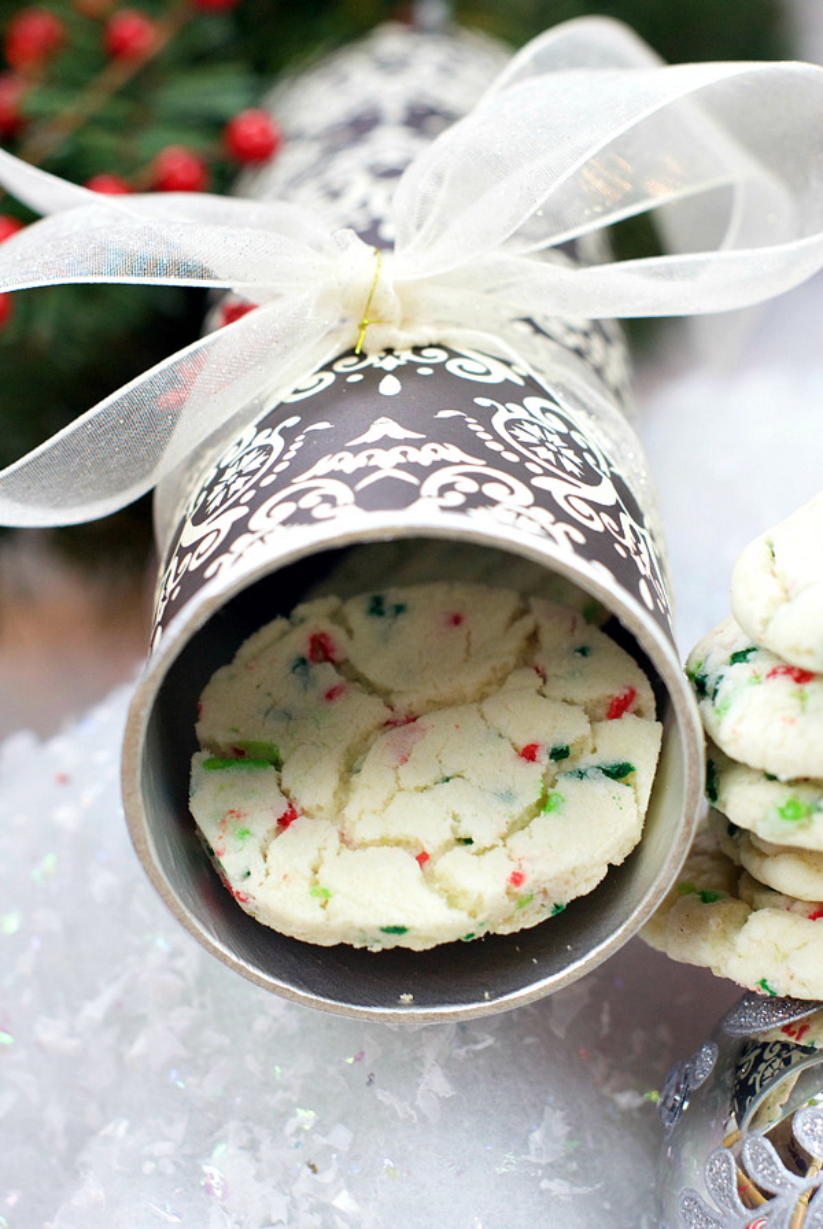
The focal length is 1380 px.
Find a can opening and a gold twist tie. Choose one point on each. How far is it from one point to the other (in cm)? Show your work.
Can opening: pixel (392, 966), depth: about 19.3 cm
Gold twist tie: pixel (368, 305), depth: about 19.9 cm
Gap across the image: about 9.4 cm
Depth gap = 19.9 - 19.3 = 0.6 cm
Distance = sqrt(gap across the image^2 + depth gap^2) = sqrt(9.4^2 + 0.6^2) = 9.4 cm
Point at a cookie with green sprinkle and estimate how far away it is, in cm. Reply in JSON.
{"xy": [421, 764], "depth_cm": 19.3}
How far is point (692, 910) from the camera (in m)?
0.19
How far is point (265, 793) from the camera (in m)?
0.19
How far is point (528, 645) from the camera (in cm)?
20.9
